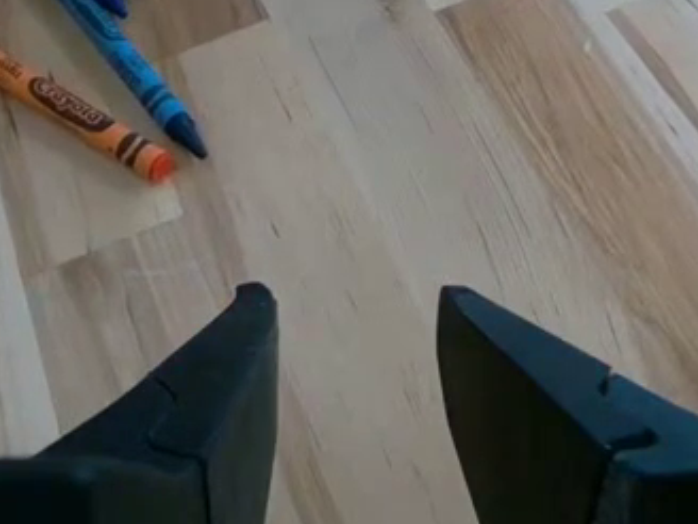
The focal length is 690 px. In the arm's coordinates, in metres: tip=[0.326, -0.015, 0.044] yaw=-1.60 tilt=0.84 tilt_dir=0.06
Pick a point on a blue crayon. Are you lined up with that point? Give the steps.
Blue crayon: at (145, 82)
Spot straight below the gripper: (372, 387)
Offset right in the picture ≈ -0.059 m
Offset up in the picture ≈ 0.081 m
Picture right, in the arm's axes = (cos(yaw), sin(yaw)) = (cos(-1.60), sin(-1.60)) = (-0.029, -1.000)
Picture up, in the arm's axes = (-sin(yaw), cos(yaw)) = (1.000, -0.029)
Move = offset right × picture right + offset up × picture up = -0.059 × (-0.029, -1.000) + 0.081 × (1.000, -0.029) = (0.083, 0.057) m
New position = tip + move = (0.326, -0.015) + (0.083, 0.057) = (0.409, 0.042) m
Distance to move = √(0.083² + 0.057²) = 0.101 m
Lined up (within 0.02 m)? 0.101 ≥ 0.02, so no
